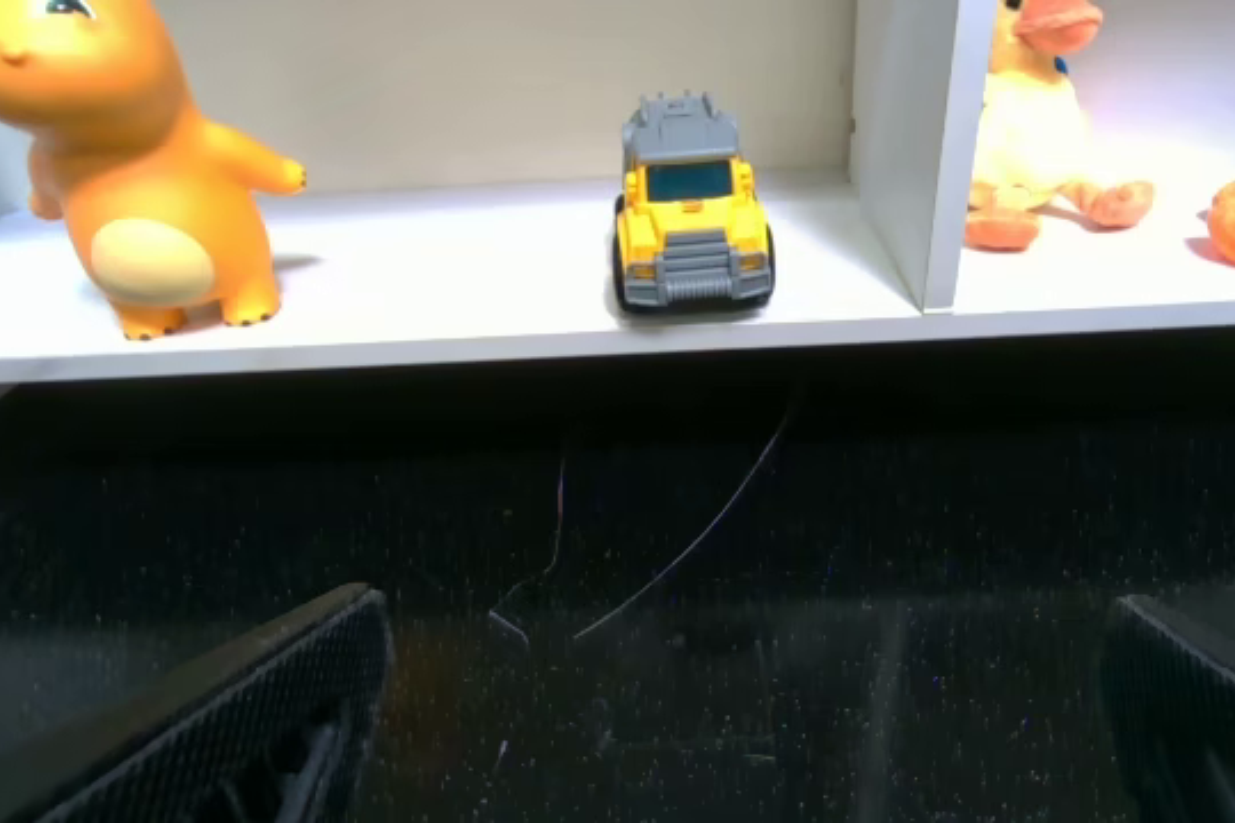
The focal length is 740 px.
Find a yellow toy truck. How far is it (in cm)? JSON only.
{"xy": [696, 238], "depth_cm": 27.1}
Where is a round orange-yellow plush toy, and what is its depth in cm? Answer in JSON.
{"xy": [147, 174], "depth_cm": 27.5}
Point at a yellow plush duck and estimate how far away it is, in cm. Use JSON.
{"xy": [1030, 163], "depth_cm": 34.3}
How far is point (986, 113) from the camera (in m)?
0.334
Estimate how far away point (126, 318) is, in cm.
30.5
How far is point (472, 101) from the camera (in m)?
0.428
